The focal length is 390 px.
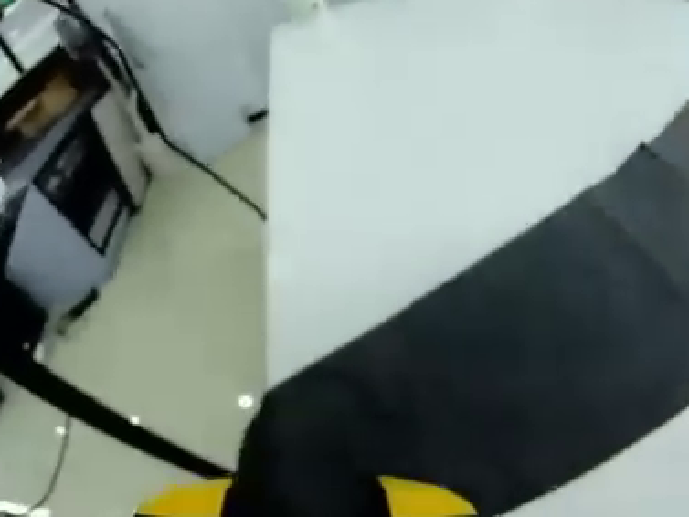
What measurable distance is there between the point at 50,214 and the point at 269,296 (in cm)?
166.1

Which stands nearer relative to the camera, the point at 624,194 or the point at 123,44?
the point at 624,194

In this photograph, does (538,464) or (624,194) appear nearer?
(538,464)

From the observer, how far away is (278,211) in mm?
276

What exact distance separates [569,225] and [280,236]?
0.180m

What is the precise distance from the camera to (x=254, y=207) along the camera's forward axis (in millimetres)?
1718

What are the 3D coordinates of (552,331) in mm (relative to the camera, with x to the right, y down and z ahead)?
(97, 30, 160)

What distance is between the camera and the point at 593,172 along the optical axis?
21.8 cm

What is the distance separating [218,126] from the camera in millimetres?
2257

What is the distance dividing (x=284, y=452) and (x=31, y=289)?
6.814 ft

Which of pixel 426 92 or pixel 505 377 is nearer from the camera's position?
pixel 505 377

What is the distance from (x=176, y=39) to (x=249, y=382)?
192.1 cm

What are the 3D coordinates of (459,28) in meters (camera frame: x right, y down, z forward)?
(0.163, -0.319, 0.453)

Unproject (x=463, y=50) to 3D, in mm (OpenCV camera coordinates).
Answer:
(142, -245, 394)

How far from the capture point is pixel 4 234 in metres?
0.128

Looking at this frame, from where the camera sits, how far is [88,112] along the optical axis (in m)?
1.604

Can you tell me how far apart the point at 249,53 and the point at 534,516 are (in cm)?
246.4

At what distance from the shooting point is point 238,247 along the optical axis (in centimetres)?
158.0

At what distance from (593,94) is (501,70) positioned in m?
0.097

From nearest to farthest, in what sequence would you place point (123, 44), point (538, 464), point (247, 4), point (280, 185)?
point (538, 464), point (280, 185), point (123, 44), point (247, 4)

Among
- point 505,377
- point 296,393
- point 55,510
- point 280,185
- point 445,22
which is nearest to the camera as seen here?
point 505,377

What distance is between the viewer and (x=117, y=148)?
180.0 cm

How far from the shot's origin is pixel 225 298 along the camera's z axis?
1.400 metres
